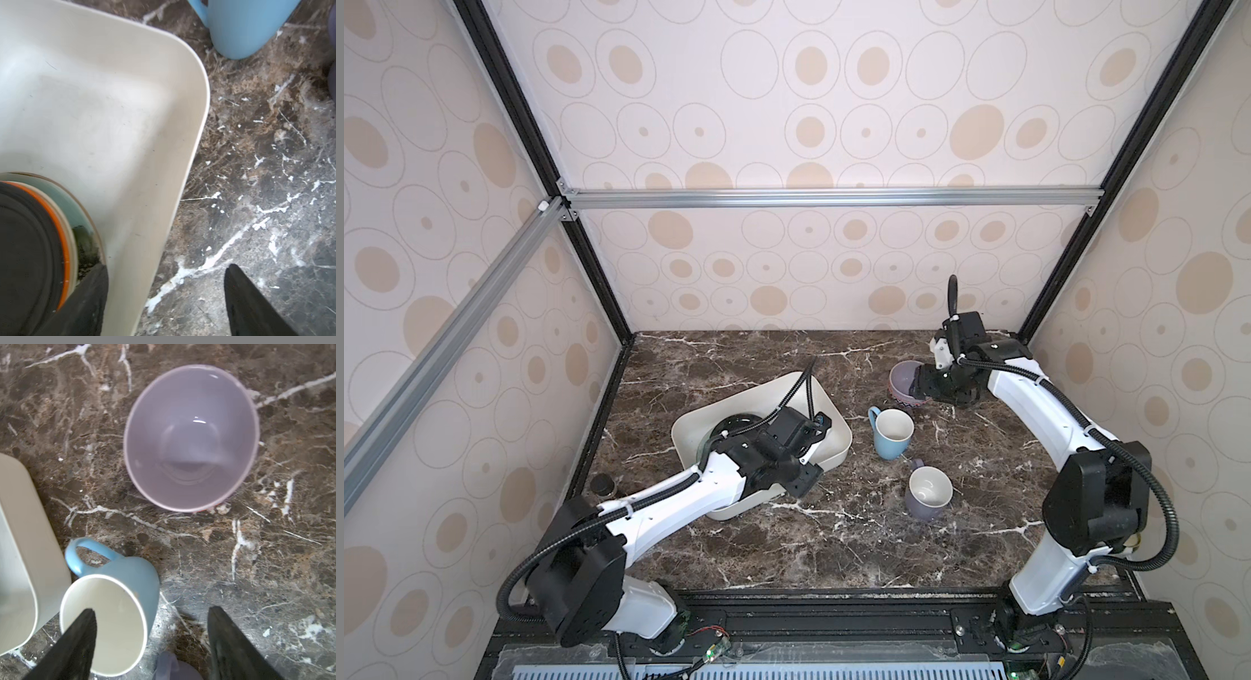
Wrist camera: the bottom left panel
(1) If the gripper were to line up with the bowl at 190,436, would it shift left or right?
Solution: right
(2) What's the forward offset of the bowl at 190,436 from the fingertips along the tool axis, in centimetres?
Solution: 15.6 cm
